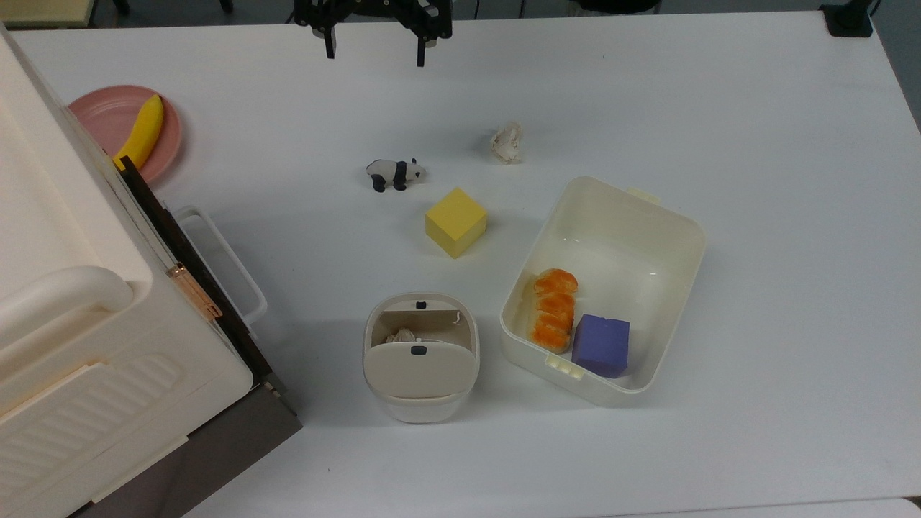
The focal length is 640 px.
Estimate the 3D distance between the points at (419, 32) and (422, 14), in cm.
2.0
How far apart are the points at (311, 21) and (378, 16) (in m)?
0.068
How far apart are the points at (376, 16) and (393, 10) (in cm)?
2.6
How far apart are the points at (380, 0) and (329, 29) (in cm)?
7.4
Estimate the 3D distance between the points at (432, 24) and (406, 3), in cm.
4.1
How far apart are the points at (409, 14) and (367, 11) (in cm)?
3.9
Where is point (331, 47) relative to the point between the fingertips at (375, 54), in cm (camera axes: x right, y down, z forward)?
-4.2, 0.0, -2.0
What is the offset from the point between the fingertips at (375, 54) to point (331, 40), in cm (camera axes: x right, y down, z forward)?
-4.1, -0.6, -2.4
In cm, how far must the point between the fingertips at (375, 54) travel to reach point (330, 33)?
5.3
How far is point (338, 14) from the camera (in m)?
0.601
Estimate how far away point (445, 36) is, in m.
0.626
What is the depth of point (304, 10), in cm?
60.4
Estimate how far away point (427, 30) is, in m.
0.626
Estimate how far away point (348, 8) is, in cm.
59.3
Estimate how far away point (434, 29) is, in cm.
62.8
